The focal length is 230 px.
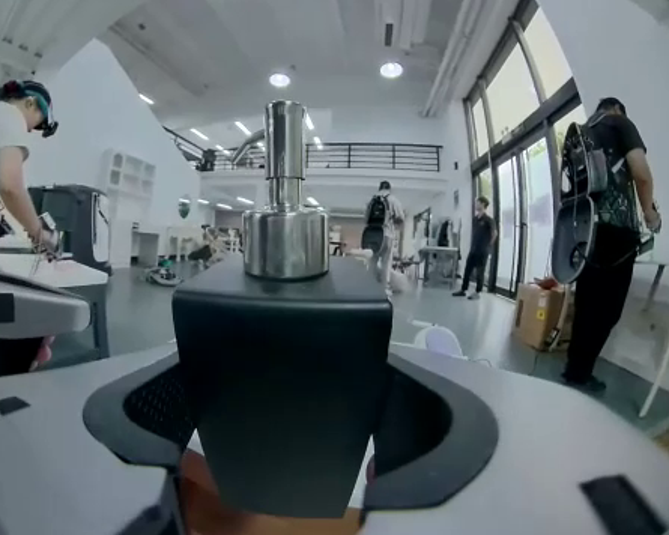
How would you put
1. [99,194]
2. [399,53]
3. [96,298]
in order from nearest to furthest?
[96,298], [99,194], [399,53]

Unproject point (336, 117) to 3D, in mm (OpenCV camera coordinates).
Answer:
(191, -4364, 5874)

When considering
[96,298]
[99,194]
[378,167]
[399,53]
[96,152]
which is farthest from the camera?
[378,167]

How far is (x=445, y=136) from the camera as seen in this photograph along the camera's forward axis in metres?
5.224

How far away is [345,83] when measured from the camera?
5055mm

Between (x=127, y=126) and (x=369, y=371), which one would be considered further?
(x=127, y=126)

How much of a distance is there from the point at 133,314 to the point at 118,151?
2.970 m

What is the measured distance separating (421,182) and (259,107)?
5115 mm

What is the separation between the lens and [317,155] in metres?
6.178

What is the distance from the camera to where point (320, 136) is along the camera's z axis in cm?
610.9

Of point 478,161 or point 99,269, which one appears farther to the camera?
point 478,161

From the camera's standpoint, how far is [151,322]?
137.6 cm

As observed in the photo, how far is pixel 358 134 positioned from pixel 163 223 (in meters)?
5.588

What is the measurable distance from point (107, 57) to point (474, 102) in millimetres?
7330

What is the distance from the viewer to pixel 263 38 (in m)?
3.456

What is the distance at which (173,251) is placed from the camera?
3.967 meters

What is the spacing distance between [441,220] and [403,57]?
3.908 meters

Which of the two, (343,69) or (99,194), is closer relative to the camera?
(99,194)

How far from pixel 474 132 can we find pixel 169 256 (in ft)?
23.834

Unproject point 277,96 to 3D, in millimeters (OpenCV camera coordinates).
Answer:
(-1500, -4956, 5350)

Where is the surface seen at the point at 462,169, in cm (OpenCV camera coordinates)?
(296.2, -209.6, 466.9)

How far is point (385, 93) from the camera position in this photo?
5.255m

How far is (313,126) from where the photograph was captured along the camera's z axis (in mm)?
6028
